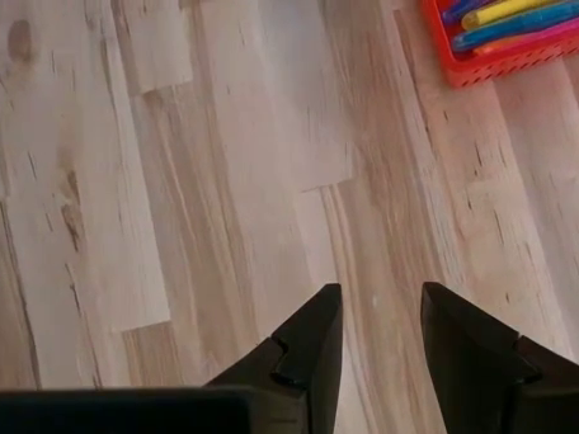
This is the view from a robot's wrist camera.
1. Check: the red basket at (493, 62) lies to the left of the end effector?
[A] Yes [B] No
B
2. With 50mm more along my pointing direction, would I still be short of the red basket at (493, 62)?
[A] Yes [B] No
A
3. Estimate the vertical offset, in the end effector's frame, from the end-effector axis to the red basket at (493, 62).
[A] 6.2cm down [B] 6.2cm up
B
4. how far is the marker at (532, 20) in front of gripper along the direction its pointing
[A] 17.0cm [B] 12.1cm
A
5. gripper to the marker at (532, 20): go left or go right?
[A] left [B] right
B
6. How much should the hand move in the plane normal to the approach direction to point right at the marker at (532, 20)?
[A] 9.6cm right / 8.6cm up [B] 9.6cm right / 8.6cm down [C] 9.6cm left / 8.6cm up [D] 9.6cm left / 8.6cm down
A
